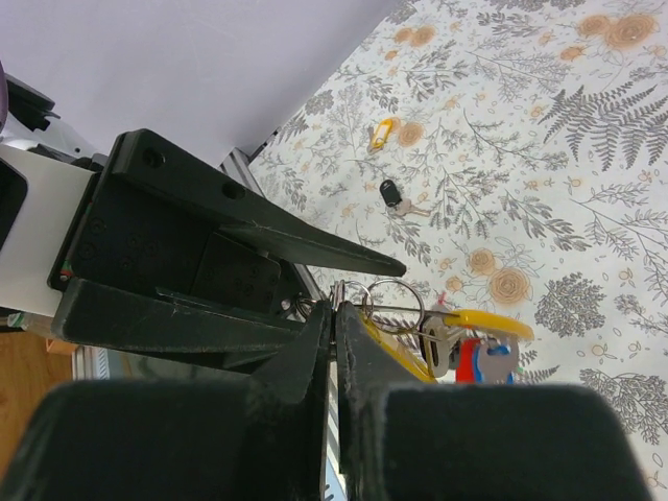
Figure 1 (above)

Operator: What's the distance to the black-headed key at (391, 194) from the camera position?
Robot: Roughly 54.2 cm
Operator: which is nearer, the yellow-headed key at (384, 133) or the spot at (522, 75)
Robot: The spot at (522, 75)
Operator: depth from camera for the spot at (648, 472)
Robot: Roughly 30.9 cm
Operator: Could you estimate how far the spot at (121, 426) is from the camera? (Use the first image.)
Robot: Roughly 3.2 cm
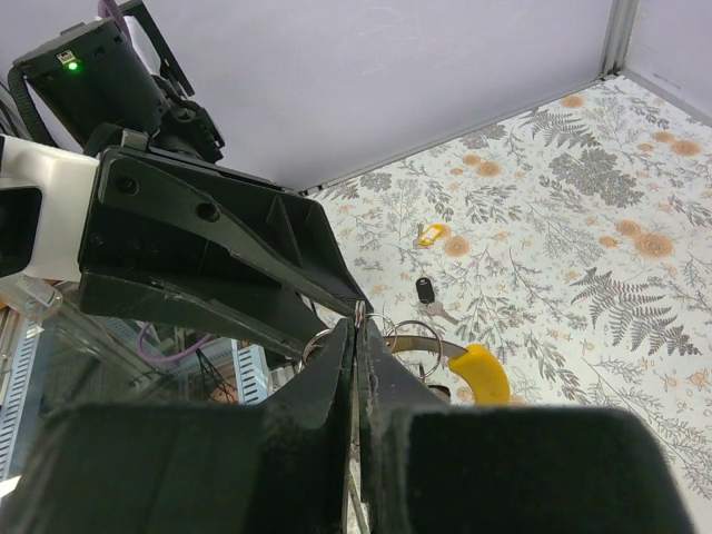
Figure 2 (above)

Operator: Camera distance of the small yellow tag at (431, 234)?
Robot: Roughly 68.7 cm
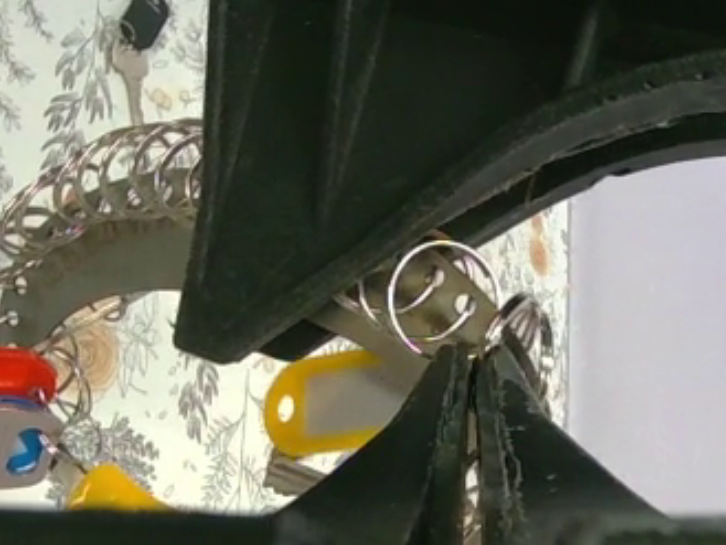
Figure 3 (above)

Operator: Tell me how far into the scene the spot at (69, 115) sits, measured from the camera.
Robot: Roughly 47.2 cm
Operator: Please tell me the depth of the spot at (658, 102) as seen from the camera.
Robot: Roughly 11.3 cm
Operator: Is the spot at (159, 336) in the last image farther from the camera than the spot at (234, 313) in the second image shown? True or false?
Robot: True
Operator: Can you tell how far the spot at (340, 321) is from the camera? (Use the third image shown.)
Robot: Roughly 15.6 cm
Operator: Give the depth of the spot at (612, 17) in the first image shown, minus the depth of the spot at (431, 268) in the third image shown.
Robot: 31.0 cm
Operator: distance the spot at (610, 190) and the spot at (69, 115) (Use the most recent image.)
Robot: Roughly 65.7 cm
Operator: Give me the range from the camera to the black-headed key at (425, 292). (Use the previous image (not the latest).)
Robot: Roughly 61.6 cm
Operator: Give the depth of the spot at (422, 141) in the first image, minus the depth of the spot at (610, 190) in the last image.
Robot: -41.2 cm
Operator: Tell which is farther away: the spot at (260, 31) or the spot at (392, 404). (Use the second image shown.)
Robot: The spot at (260, 31)
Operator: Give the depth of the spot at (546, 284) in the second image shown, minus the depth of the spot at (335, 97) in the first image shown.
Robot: -10.5 cm
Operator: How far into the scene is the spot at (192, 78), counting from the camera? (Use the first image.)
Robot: Roughly 69.5 cm
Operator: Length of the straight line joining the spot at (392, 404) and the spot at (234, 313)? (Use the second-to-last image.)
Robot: Roughly 12.8 cm
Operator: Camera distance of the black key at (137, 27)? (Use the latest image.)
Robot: Roughly 51.2 cm
